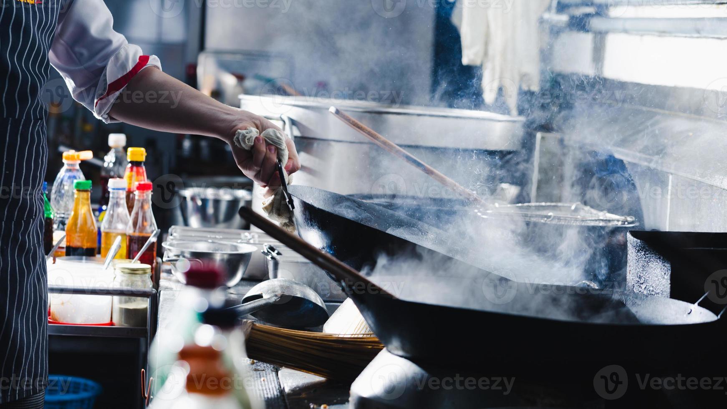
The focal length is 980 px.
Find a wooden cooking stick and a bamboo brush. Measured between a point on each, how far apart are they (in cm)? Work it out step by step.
Wooden cooking stick: pixel (405, 156), depth ~ 190.9 cm
Bamboo brush: pixel (311, 350), depth ~ 139.7 cm
Difference in the image plane ~ 33.8 cm
Depth difference = 190.9 - 139.7 = 51.2 cm
Straight-line distance = sqrt(difference in the image plane**2 + depth difference**2) = sqrt(33.8**2 + 51.2**2) = 61.4 cm
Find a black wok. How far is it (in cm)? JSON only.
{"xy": [366, 230], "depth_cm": 137.2}
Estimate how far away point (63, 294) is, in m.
2.020
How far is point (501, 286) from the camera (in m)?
1.362
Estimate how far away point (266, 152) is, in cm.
149.7
